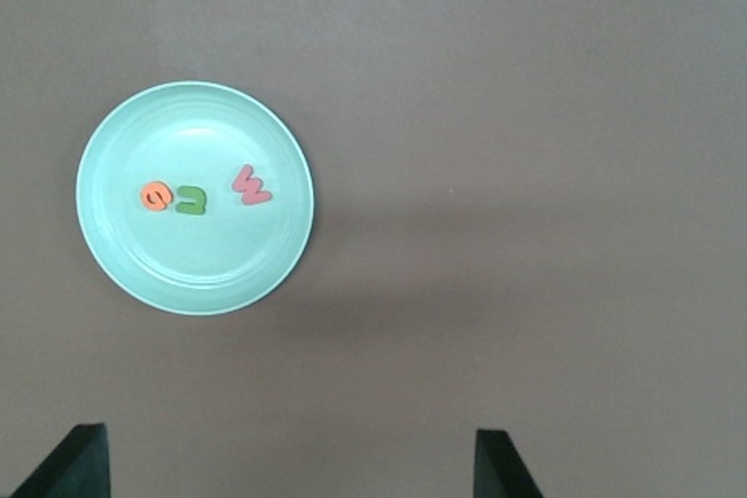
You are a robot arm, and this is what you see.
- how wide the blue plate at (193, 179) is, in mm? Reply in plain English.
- The blue plate at (193, 179) is roughly 196 millimetres across.
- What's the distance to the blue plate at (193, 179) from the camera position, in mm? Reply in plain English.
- The blue plate at (193, 179) is at a depth of 534 millimetres.
